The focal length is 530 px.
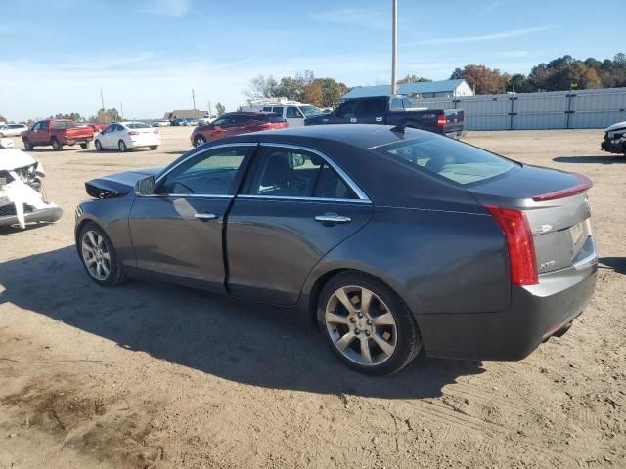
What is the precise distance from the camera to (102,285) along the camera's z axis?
5.54 meters

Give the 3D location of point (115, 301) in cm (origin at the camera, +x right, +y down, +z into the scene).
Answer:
(-193, 66, 514)

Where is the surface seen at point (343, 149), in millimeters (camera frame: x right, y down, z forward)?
(217, -603, 3701)

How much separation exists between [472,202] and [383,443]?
146 centimetres

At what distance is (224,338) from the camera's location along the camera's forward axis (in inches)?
168

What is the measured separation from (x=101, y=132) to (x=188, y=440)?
2610 centimetres

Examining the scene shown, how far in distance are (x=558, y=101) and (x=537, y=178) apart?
107ft

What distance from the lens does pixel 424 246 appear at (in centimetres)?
312

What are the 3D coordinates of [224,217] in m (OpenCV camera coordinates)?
(-0.70, -0.14, 4.17)

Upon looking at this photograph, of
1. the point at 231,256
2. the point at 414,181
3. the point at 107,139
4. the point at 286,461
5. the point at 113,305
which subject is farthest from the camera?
the point at 107,139

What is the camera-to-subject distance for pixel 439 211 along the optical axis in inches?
124

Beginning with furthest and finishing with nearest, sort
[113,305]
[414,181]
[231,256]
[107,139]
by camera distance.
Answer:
[107,139] > [113,305] > [231,256] > [414,181]

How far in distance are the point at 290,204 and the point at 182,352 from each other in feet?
4.71

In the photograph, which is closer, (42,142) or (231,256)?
(231,256)

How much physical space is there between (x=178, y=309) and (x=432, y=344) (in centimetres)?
260

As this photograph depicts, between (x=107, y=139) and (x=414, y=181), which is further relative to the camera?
(x=107, y=139)

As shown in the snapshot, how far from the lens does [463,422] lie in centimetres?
304

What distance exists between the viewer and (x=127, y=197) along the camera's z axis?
5.12 meters

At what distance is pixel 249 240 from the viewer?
13.2 ft

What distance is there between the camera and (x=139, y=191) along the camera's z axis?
194 inches

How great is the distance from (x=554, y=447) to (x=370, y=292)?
1.33 metres

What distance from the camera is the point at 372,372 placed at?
11.6ft

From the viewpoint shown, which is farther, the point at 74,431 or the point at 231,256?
the point at 231,256
